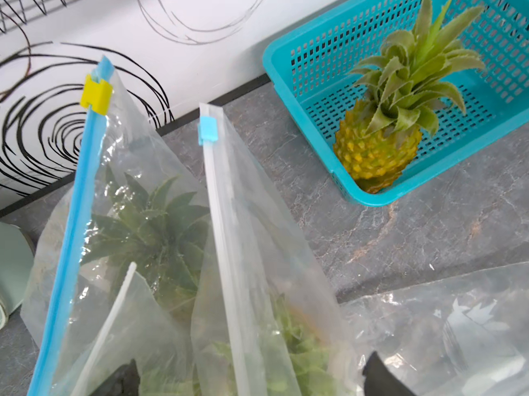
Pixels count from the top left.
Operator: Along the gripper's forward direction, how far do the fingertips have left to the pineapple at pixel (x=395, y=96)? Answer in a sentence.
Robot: To be level with the pineapple at pixel (x=395, y=96), the gripper must still advance 21.7 centimeters.
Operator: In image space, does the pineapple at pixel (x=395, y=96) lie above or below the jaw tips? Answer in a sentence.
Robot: In the picture, the pineapple at pixel (x=395, y=96) is above the jaw tips.
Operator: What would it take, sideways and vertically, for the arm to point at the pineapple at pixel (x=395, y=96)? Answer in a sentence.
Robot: To aim the arm at the pineapple at pixel (x=395, y=96), jog it 13.9 centimeters to the right and 7.2 centimeters up.
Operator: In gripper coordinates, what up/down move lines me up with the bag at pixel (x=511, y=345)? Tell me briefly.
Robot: Shift 19.4 centimeters down.
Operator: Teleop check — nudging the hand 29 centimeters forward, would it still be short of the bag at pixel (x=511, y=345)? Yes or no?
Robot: No
